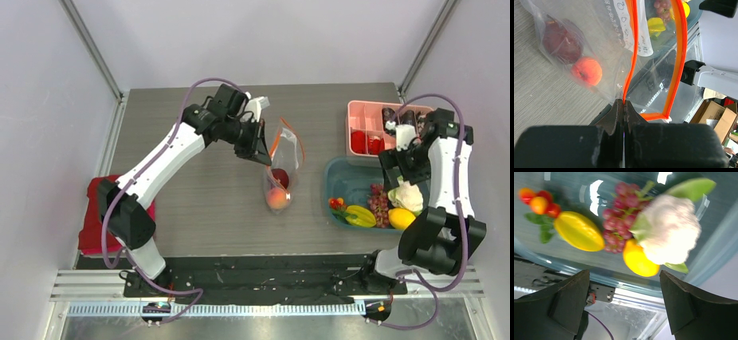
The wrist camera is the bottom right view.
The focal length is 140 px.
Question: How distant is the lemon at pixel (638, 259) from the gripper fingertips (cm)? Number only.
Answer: 10.1

